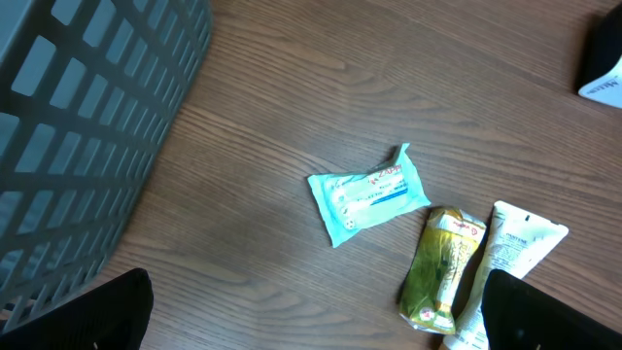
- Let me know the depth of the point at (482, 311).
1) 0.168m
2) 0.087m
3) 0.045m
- 2) 0.087m
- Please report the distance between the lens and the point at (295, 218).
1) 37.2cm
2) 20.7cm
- 1) 37.2cm
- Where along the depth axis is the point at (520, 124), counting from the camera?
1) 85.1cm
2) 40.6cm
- 2) 40.6cm
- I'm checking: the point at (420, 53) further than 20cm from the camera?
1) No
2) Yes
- 2) Yes
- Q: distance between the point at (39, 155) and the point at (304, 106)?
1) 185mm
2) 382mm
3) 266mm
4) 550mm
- 3) 266mm
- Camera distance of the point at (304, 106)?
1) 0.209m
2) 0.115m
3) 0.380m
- 3) 0.380m
